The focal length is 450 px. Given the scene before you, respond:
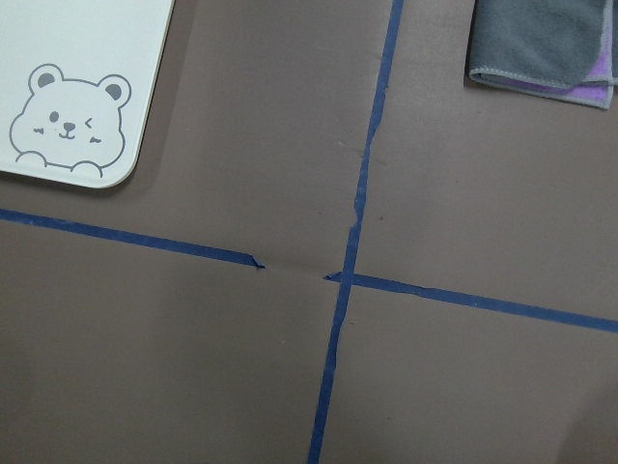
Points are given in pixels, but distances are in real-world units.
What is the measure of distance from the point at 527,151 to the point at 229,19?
299 millimetres

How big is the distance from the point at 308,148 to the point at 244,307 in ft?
0.504

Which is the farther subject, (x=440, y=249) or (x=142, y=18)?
(x=142, y=18)

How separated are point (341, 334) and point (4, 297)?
307 mm

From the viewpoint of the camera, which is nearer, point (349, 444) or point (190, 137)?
point (349, 444)

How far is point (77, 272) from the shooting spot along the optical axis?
1.323 feet

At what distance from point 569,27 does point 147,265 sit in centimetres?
43.0

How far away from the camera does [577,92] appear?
39.6cm

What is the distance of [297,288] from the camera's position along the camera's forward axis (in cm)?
39.3

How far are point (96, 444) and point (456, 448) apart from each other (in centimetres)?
30.9

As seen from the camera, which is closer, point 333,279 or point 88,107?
point 333,279

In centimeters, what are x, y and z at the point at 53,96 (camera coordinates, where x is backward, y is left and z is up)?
(-42.2, 24.3, 12.7)

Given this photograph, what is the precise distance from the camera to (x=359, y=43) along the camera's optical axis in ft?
1.355

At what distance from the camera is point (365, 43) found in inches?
16.25

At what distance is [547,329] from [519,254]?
0.067m

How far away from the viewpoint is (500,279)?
1.264 ft

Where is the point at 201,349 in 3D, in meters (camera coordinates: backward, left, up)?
(-0.391, 0.095, -0.104)

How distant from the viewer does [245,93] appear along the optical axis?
413 mm

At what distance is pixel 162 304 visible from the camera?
39.7 cm

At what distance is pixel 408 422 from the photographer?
1.236 ft

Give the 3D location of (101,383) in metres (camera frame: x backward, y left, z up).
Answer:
(-0.392, 0.183, -0.134)
